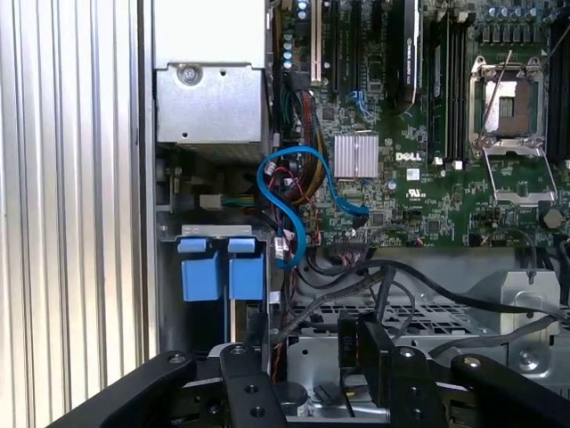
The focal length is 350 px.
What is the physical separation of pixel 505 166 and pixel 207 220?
0.305m

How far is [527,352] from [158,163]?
321 mm

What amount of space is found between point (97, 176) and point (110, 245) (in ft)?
0.244

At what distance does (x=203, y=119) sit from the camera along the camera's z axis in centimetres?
20.8

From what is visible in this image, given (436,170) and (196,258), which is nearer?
(196,258)

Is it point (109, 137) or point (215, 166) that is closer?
point (215, 166)

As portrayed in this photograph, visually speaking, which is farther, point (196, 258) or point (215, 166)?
point (215, 166)

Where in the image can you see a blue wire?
(287, 209)

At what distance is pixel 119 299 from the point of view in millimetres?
374

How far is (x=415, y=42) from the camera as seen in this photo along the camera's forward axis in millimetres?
281

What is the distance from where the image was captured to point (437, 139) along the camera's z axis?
0.337m

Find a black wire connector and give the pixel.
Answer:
(346,341)

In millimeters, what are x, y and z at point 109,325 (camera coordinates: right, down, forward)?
(-187, 113, 374)

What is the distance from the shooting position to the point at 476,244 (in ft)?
1.188

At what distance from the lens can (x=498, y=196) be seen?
329 mm

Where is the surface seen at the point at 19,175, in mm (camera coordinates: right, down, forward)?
(-276, -45, 363)

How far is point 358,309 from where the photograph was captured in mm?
352

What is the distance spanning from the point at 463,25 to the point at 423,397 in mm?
370

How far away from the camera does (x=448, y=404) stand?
10.4cm
